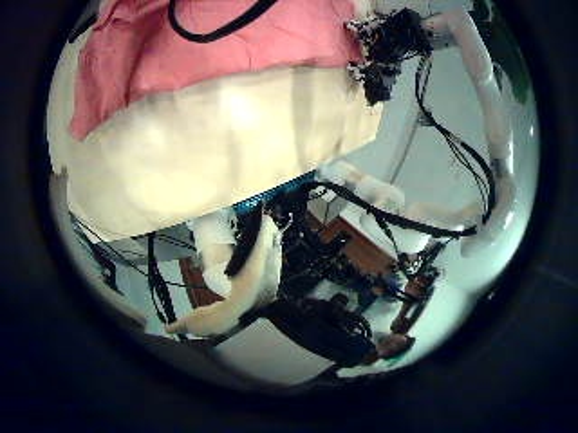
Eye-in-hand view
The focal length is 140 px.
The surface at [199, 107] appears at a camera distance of 18.2 cm.
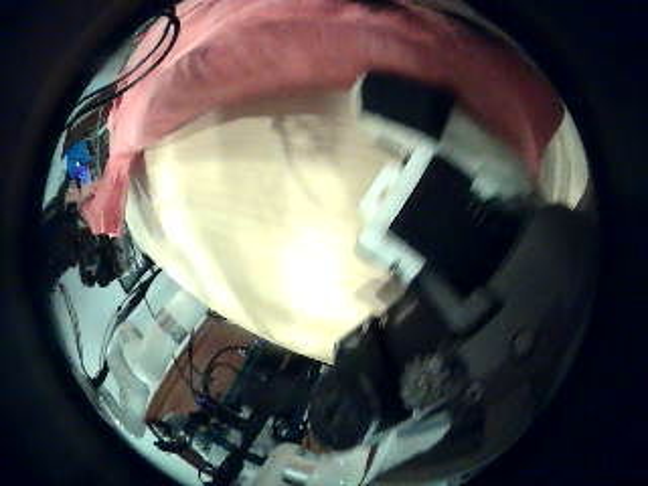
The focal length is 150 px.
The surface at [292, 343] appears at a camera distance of 20.7 cm.
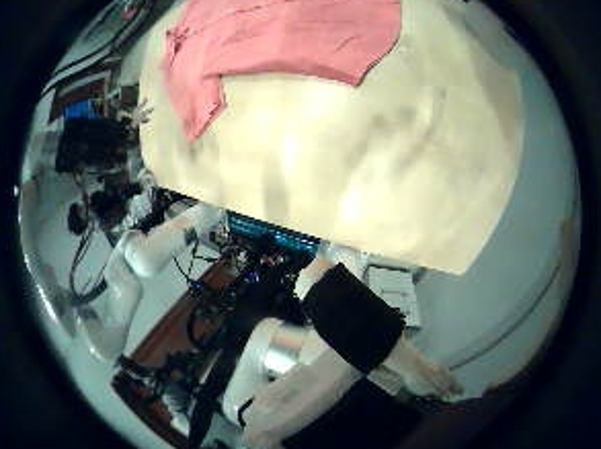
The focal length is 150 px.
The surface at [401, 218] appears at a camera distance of 27.6 cm.
